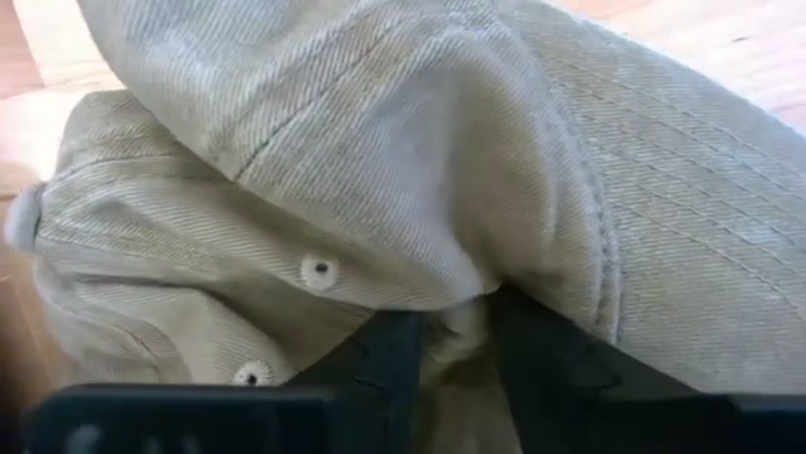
Distance, please: fingertips to the tan hat at pixel (350, 157). 5.1 cm.
